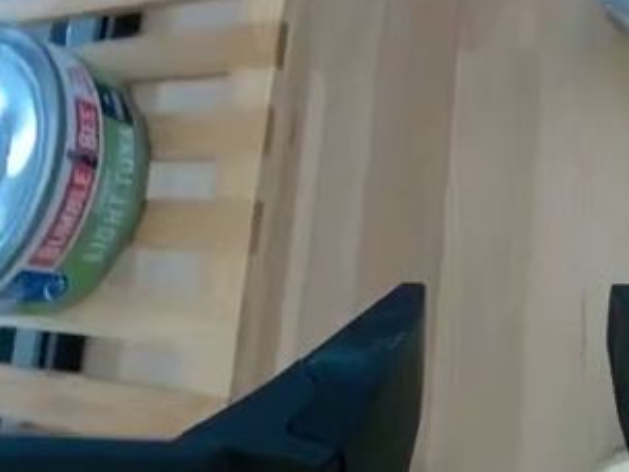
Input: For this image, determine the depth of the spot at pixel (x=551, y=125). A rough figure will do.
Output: 318mm
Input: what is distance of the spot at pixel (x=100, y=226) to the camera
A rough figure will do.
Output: 214mm
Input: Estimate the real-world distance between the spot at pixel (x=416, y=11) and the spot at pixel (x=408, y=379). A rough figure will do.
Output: 335mm
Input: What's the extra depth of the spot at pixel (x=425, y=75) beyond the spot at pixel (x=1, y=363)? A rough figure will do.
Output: 119mm
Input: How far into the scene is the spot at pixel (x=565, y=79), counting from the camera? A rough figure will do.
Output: 317mm
